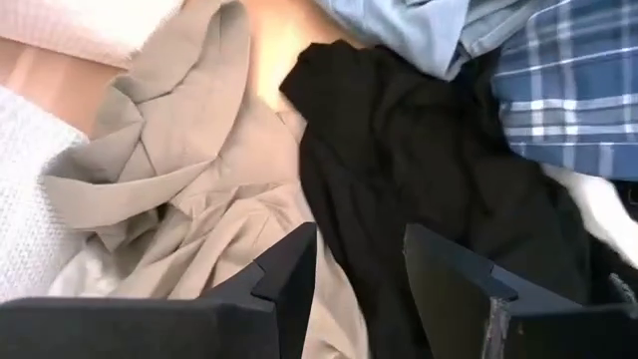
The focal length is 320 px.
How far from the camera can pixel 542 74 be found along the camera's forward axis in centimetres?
21.6

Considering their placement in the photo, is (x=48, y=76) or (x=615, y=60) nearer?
(x=615, y=60)

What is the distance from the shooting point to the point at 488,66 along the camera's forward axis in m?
0.259

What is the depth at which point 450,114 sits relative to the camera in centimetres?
27.8

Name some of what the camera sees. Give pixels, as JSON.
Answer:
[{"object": "beige garment", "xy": [190, 189]}, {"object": "black garment", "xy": [429, 170]}]

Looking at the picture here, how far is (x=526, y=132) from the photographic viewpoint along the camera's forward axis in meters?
0.226

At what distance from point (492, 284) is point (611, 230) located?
0.802 feet

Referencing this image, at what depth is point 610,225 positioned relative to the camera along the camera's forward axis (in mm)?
232

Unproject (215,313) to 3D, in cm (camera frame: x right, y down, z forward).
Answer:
(-1.2, 1.5, 3.6)

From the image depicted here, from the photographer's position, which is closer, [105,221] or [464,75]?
[105,221]

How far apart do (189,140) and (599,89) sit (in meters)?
0.278

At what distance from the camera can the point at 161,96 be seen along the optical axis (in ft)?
0.839

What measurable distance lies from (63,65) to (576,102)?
1.388 ft

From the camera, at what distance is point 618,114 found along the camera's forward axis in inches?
7.67

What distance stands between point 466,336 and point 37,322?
2.76 inches

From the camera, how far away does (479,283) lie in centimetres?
6.4

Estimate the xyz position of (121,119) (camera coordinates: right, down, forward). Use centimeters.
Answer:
(-14.6, -4.7, 23.3)

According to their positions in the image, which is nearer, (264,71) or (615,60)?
(615,60)
